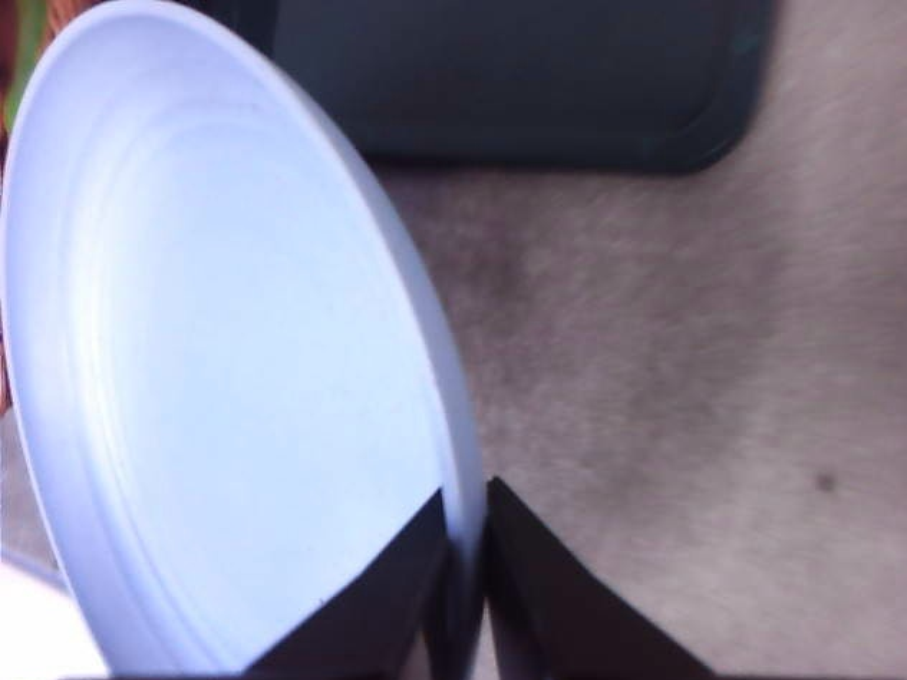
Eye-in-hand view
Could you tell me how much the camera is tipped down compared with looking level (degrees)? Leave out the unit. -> 62
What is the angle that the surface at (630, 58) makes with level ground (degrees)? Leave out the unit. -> 1
